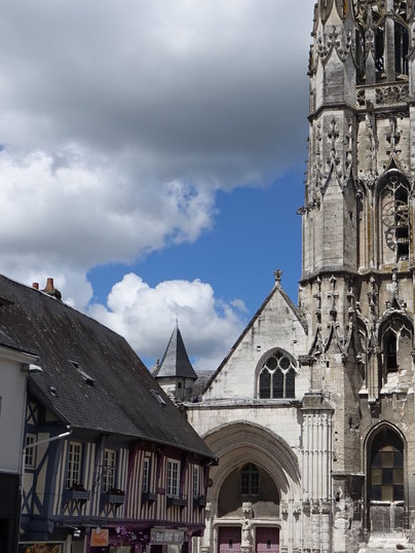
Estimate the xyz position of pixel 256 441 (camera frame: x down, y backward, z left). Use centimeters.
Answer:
(624, -3352, -186)

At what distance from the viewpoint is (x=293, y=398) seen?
111ft

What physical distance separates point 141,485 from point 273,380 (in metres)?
12.6

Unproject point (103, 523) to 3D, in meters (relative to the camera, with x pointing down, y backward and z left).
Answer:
(5.76, -20.87, 2.41)

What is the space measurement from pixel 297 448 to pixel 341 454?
5.54ft

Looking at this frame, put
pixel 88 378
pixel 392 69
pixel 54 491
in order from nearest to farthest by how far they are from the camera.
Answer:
pixel 54 491 → pixel 88 378 → pixel 392 69

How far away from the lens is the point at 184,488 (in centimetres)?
2597

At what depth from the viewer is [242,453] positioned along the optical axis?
33886mm

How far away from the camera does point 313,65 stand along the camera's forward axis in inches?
1512

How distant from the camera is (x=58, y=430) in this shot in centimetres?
1950

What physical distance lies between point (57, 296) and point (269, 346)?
36.9ft

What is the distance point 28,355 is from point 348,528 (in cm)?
1691

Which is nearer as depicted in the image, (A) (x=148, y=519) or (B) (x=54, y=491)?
(B) (x=54, y=491)

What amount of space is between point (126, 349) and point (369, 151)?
1430 centimetres

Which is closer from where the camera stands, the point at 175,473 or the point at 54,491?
the point at 54,491

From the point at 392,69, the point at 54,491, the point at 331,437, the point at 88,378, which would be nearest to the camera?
the point at 54,491

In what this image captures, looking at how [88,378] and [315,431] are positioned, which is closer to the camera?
[88,378]

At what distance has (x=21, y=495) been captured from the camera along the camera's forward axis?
60.4ft

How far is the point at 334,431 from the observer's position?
32211 mm

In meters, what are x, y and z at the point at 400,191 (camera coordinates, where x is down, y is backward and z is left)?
(-3.46, -36.06, -7.89)

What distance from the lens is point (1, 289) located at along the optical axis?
73.3 feet

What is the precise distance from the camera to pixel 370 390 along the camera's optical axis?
109 feet

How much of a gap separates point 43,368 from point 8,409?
94.7 inches
